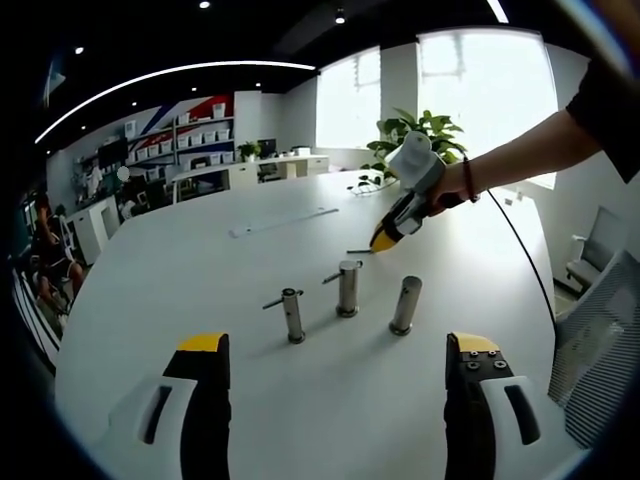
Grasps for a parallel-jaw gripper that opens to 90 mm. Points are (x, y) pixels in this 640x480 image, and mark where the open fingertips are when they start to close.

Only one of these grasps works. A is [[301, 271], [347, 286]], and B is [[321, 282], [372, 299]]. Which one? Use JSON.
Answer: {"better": "B", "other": "finger_hits_object"}

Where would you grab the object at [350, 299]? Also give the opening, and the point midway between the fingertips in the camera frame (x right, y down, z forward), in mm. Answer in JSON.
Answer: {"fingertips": [[331, 273], [365, 306]], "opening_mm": 66, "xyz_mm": [15, 49, 226]}

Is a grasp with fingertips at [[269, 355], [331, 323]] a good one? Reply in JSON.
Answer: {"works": false, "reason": "misses"}

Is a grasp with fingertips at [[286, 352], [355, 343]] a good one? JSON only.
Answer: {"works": false, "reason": "misses"}

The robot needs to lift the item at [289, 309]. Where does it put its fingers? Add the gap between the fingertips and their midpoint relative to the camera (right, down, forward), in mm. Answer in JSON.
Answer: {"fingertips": [[264, 335], [308, 303]], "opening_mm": 57, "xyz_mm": [-42, 70, 186]}

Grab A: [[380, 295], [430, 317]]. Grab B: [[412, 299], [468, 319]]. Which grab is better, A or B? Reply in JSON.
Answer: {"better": "A", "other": "finger_hits_object"}

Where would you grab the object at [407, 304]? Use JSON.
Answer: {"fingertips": [[377, 295], [435, 315]]}

